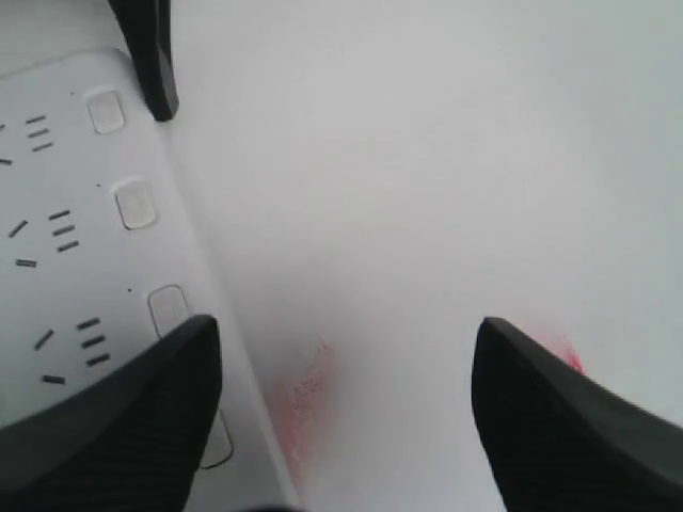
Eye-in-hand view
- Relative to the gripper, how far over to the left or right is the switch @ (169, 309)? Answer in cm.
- I'd say 5.8 cm left.
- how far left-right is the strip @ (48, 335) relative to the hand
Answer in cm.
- Maybe 9.6 cm left.
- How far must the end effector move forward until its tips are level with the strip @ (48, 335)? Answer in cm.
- 5.1 cm in the pointing direction.
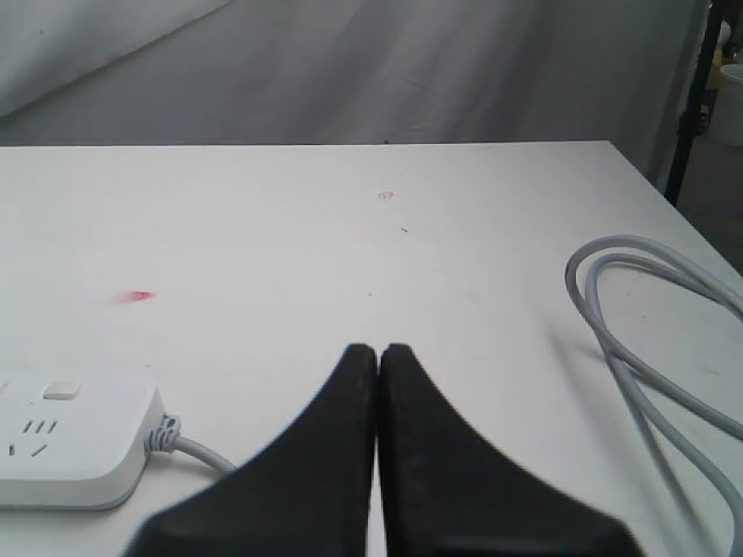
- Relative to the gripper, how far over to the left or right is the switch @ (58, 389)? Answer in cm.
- I'd say 17.0 cm left.
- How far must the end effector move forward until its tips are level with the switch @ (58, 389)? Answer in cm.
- 17.1 cm in the pointing direction.
